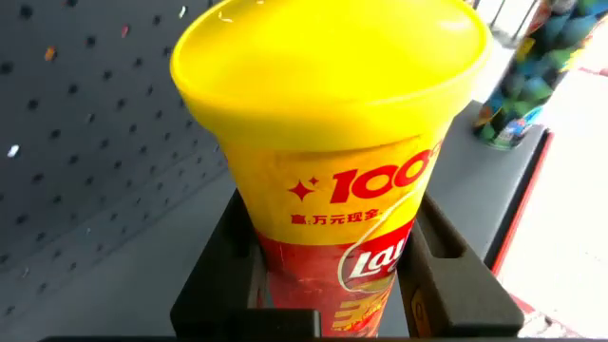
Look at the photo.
Ranking the spot at column 14, row 127 and the spot at column 60, row 321 by depth, the farther comes out as the spot at column 60, row 321.
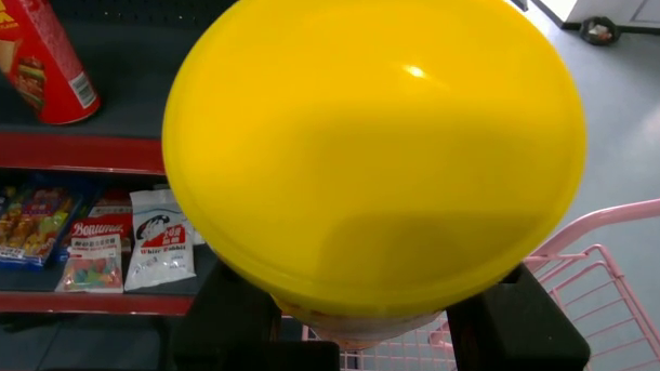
Ranking the spot at column 95, row 348 and the spot at column 166, row 225 by depth, the farther comes out as the spot at column 95, row 348.
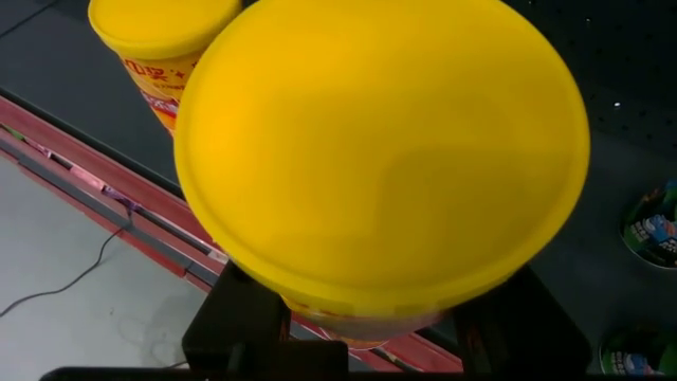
Ranking the spot at column 618, row 62 and the spot at column 124, row 333 by depth, the farther comes out as the spot at column 124, row 333.
